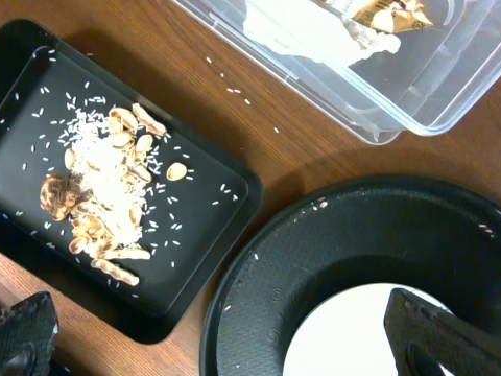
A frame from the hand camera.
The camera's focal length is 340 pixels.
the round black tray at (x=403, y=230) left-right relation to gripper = right
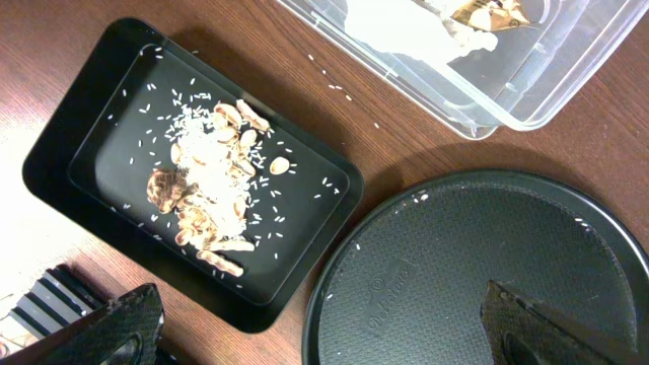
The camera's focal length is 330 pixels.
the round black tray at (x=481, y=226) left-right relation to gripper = right
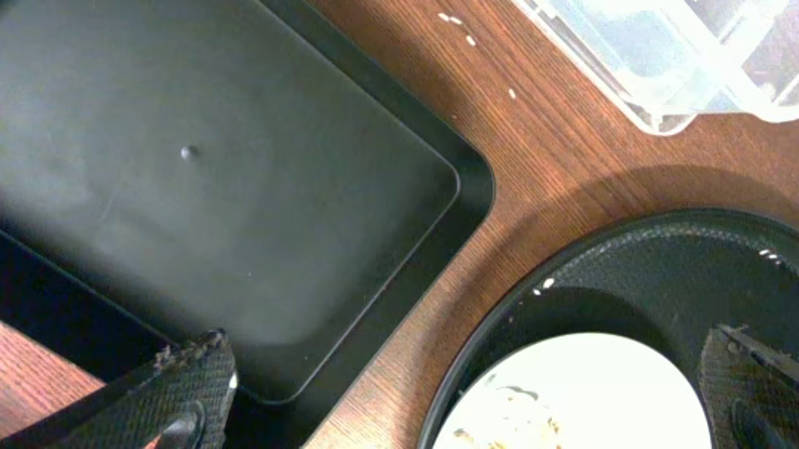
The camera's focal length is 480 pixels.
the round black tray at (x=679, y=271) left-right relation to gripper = right
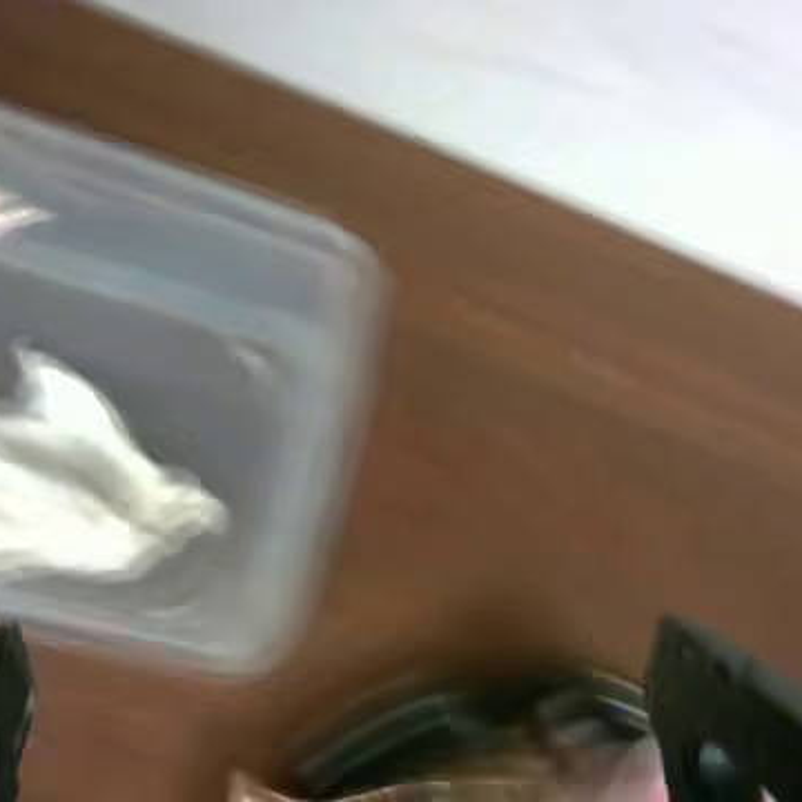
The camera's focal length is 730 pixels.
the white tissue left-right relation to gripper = left
